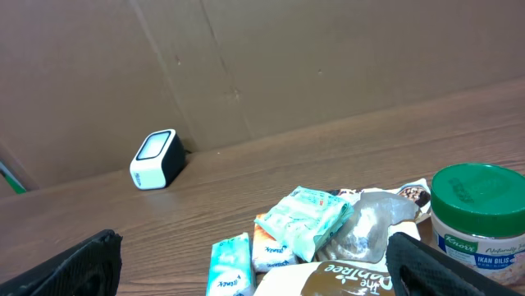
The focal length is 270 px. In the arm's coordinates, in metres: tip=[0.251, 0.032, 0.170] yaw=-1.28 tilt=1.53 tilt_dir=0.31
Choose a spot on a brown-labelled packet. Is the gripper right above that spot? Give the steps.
Brown-labelled packet: pixel (338, 279)
Spot straight below the gripper: below the picture
Gap right in the picture ≈ 0.024 m
Gap up in the picture ≈ 0.064 m
Picture right, in the arm's axes = (cos(yaw), sin(yaw)) = (cos(-1.28), sin(-1.28)) = (0.287, -0.958)
Picture up, in the arm's axes = (-sin(yaw), cos(yaw)) = (0.958, 0.287)
Move = gap right × picture right + gap up × picture up = 0.024 × (0.287, -0.958) + 0.064 × (0.958, 0.287) = (0.068, -0.005) m
Goal = tip + move = (0.251, 0.032) + (0.068, -0.005) = (0.319, 0.027) m
Distance to move = √(0.068² + (-0.005)²) = 0.068 m
Lined up (within 0.02 m)? 0.068 ≥ 0.02, so no
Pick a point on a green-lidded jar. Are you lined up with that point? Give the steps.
Green-lidded jar: pixel (478, 189)
Spot straight below the gripper: below the picture
Gap right in the picture ≈ 0.151 m
Gap up in the picture ≈ 0.105 m
Picture right, in the arm's axes = (cos(yaw), sin(yaw)) = (cos(-1.28), sin(-1.28)) = (0.287, -0.958)
Picture up, in the arm's axes = (-sin(yaw), cos(yaw)) = (0.958, 0.287)
Move = gap right × picture right + gap up × picture up = 0.151 × (0.287, -0.958) + 0.105 × (0.958, 0.287) = (0.144, -0.115) m
Goal = tip + move = (0.251, 0.032) + (0.144, -0.115) = (0.395, -0.083) m
Distance to move = √(0.144² + (-0.115)²) = 0.184 m
Lined up (within 0.02 m)? 0.184 ≥ 0.02, so no
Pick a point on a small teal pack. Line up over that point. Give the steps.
Small teal pack: pixel (232, 275)
Spot straight below the gripper: below the picture
Gap right in the picture ≈ -0.083 m
Gap up in the picture ≈ 0.122 m
Picture right, in the arm's axes = (cos(yaw), sin(yaw)) = (cos(-1.28), sin(-1.28)) = (0.287, -0.958)
Picture up, in the arm's axes = (-sin(yaw), cos(yaw)) = (0.958, 0.287)
Move = gap right × picture right + gap up × picture up = -0.083 × (0.287, -0.958) + 0.122 × (0.958, 0.287) = (0.093, 0.115) m
Goal = tip + move = (0.251, 0.032) + (0.093, 0.115) = (0.344, 0.147) m
Distance to move = √(0.093² + 0.115²) = 0.148 m
Lined up to begin with (within 0.02 m)? 0.148 ≥ 0.02, so no
